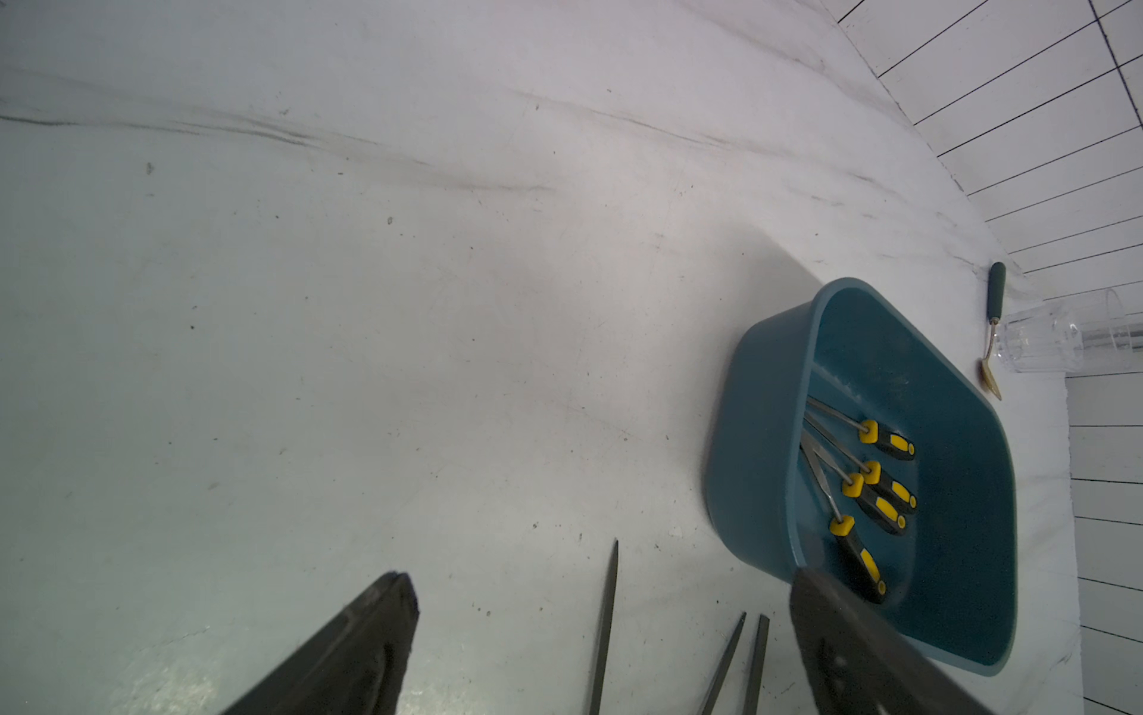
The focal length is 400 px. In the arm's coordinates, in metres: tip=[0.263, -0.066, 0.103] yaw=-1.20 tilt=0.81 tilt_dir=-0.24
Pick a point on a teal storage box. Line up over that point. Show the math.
Teal storage box: pixel (839, 348)
Where the gripper would land: (479, 517)
Error right in the picture ≈ 0.233 m
Error up in the picture ≈ 0.085 m
Picture right, in the arm's axes = (cos(yaw), sin(yaw)) = (cos(-1.20), sin(-1.20)) = (0.362, -0.932)
Picture up, in the arm's axes = (-sin(yaw), cos(yaw)) = (0.932, 0.362)
Move = error right × picture right + error up × picture up = 0.233 × (0.362, -0.932) + 0.085 × (0.932, 0.362) = (0.164, -0.186) m
Target = tip + move = (0.263, -0.066) + (0.164, -0.186) = (0.427, -0.252) m
Distance to move = √(0.164² + (-0.186)²) = 0.248 m
Already lined up (within 0.02 m)? 0.248 ≥ 0.02, so no
